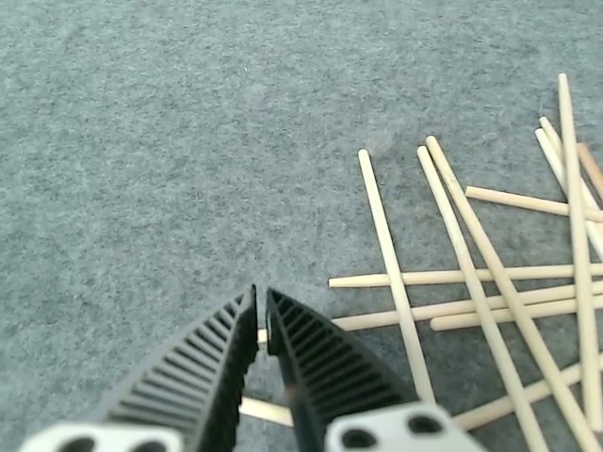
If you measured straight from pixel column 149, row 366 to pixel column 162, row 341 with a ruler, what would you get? Approximately 0.083 m.
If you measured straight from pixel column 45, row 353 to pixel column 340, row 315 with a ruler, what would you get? Approximately 0.121 m.
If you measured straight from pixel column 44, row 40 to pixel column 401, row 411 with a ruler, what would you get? Approximately 0.338 m.
